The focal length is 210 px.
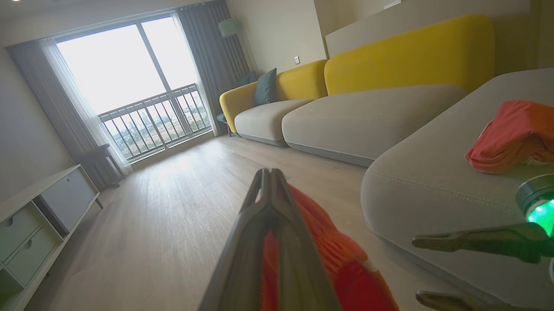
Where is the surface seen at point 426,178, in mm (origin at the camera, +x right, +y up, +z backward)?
(370, -70, -508)

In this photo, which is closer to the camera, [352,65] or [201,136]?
[352,65]

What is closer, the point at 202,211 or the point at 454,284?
the point at 454,284

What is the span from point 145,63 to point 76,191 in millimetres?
2313

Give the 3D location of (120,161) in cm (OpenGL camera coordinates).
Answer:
(-224.2, -17.3, -303.5)

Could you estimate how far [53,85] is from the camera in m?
2.48

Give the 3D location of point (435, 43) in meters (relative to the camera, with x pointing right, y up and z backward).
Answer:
(0.904, 0.598, -1.152)

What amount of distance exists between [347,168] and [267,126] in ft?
3.12

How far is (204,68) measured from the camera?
3.49 meters

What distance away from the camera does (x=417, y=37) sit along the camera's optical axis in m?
1.23

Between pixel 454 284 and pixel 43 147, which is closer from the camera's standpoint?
pixel 454 284

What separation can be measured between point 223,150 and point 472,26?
8.040 feet

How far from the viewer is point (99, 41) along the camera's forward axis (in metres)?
2.93

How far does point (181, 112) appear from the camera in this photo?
356.0 cm

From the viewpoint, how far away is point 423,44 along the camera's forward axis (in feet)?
3.97

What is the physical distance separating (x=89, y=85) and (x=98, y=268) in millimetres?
2852

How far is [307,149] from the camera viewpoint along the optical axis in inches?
66.17

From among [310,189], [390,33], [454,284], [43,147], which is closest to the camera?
[454,284]

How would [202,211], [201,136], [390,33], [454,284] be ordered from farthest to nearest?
[201,136], [390,33], [202,211], [454,284]

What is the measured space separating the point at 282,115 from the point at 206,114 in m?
2.27

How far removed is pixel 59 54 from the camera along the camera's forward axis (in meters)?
2.66

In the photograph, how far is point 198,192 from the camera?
1.76m

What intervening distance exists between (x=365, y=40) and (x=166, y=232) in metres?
2.17
